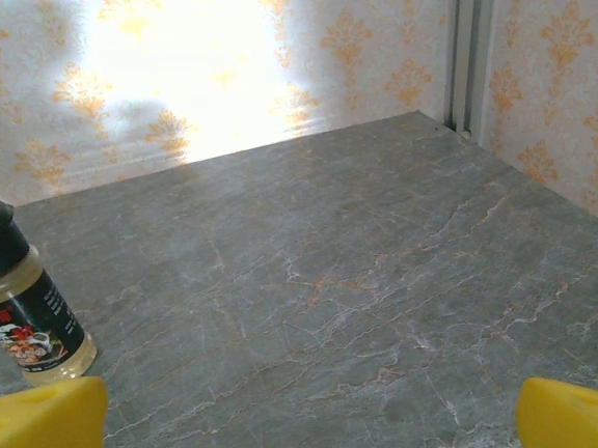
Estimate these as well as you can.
What's the remaining forward stroke to the spice bottle at 25,311? Give it in centimeters. A rough figure will do. 10cm
Could you work out how far sideways the hand has to go to line up with the spice bottle at 25,311? Give it in centimeters. A rough figure will do. 15cm left
